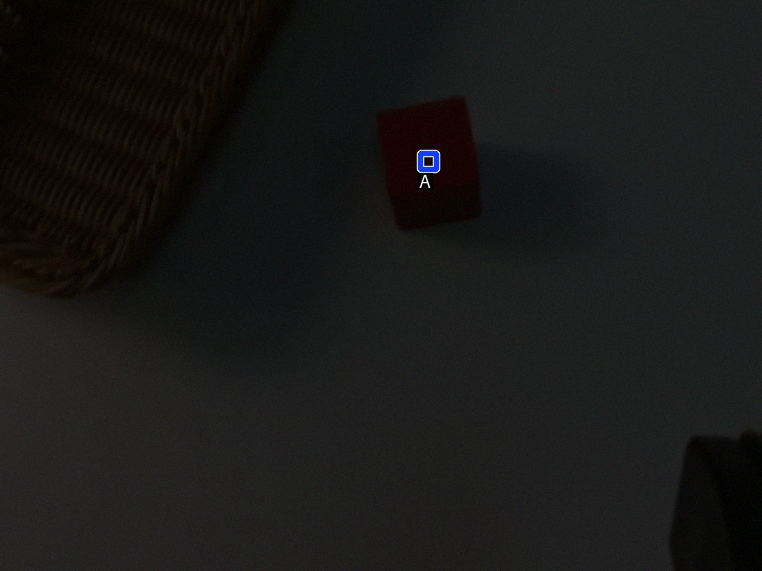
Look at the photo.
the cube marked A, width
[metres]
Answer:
0.048 m, roughly.
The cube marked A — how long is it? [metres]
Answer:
Around 0.069 m, longest side.
